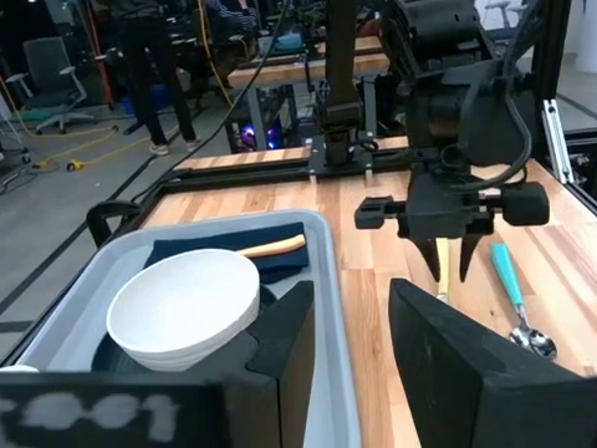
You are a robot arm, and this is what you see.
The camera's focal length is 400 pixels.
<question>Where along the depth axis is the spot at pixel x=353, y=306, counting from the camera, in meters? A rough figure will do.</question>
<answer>0.47 m</answer>
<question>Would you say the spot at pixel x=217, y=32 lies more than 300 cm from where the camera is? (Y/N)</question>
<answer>Y</answer>
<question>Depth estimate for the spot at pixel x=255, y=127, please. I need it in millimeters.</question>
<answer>2229 mm</answer>
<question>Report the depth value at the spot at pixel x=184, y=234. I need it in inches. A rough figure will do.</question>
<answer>25 in</answer>
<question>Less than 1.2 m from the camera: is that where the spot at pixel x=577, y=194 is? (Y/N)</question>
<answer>Y</answer>
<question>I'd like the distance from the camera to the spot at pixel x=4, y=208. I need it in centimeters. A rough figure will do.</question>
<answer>314 cm</answer>
